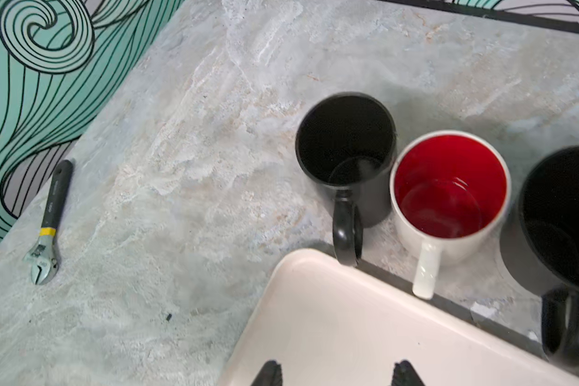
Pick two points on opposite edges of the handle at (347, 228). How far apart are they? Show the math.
True size ≈ 5.8 cm
Opposite edges: (347, 190), (347, 265)
Apparent size = 265 − 190 = 75 px
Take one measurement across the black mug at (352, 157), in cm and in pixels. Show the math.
True size ≈ 11.4 cm
Opposite edges: (328, 97), (378, 222)
Apparent size = √((378 − 328)² + (222 − 97)²) = 135 px
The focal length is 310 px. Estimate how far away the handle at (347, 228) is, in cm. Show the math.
Depth = focal length × true size ÷ apparent size = 310 × 5.8 ÷ 75 = 24.0 cm
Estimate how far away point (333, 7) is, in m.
0.44
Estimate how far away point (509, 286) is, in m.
0.27
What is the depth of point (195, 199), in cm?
36.9
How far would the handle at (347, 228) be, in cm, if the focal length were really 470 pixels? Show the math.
Depth = focal length × true size ÷ apparent size = 470 × 5.8 ÷ 75 = 36.3 cm
